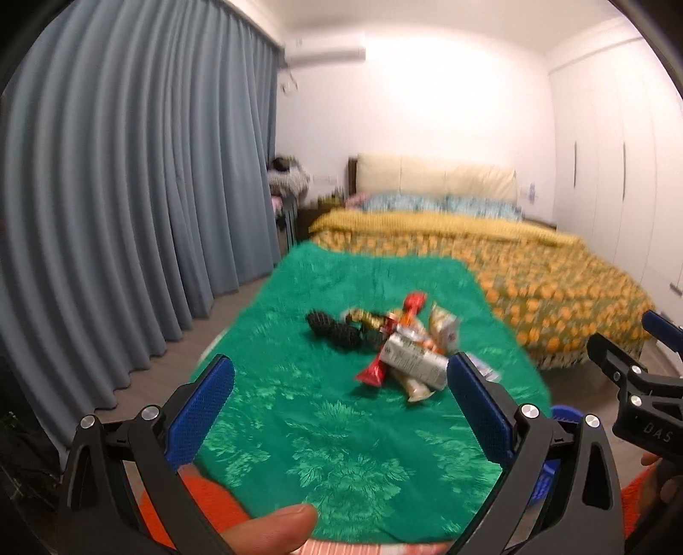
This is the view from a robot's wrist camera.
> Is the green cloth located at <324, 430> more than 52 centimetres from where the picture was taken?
No
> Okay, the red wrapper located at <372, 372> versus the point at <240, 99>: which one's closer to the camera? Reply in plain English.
Between the point at <240, 99> and the red wrapper located at <372, 372>, the nearer to the camera turns out to be the red wrapper located at <372, 372>.
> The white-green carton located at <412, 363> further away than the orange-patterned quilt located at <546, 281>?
No
